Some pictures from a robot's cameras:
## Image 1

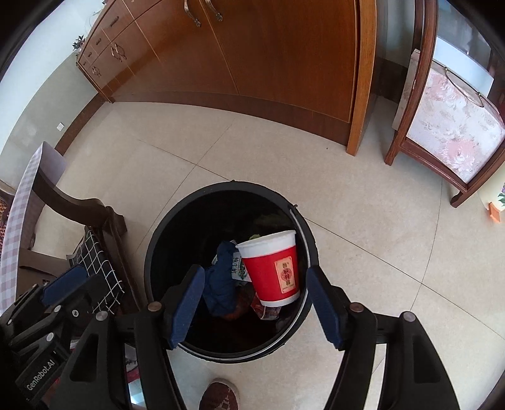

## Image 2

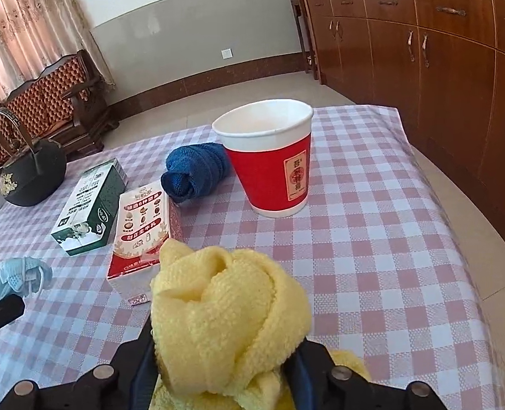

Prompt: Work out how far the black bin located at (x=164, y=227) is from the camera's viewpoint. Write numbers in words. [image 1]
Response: twenty-seven centimetres

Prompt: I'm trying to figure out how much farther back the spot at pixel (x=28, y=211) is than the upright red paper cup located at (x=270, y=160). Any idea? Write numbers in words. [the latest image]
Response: nineteen centimetres

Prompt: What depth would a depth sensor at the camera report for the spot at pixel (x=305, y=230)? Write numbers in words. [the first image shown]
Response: twenty-two centimetres

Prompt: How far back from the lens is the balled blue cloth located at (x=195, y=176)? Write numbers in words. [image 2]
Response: twenty-three centimetres

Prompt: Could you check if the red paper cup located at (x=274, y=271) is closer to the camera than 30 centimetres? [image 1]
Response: yes

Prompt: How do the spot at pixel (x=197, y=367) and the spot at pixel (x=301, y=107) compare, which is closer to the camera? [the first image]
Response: the spot at pixel (x=197, y=367)

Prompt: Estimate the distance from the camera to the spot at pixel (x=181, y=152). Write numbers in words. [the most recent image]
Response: twenty-four centimetres

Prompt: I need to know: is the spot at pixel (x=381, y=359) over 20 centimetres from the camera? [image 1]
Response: yes

